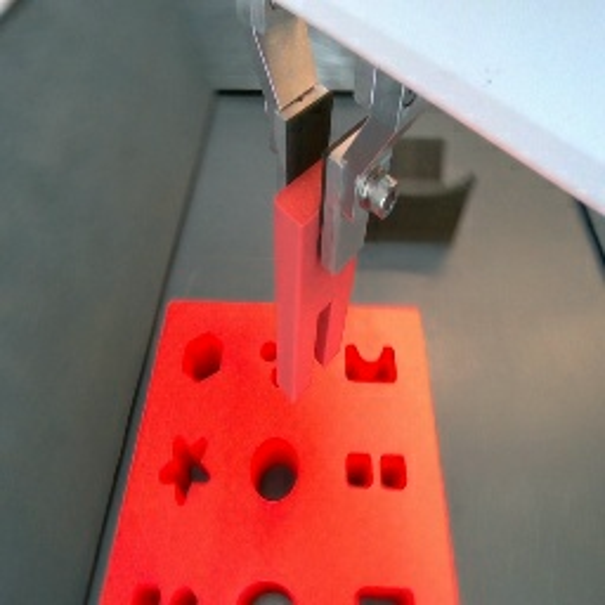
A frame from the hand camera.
Estimate the camera's range to point (x=41, y=360). Reply in plain English.
That's 11.7 inches.
Estimate the camera's range to the red bar at (x=303, y=296). Reply in plain English.
That's 6.3 inches.
Estimate the camera's range to the board at (x=225, y=438). Reply in plain English.
That's 11.2 inches.
Estimate the camera's range to point (x=358, y=334). Reply in plain English.
That's 12.7 inches.
Estimate the camera's range to point (x=454, y=126). Reply in plain English.
That's 20.9 inches.
Estimate the camera's range to point (x=109, y=121). Reply in plain English.
That's 15.9 inches.
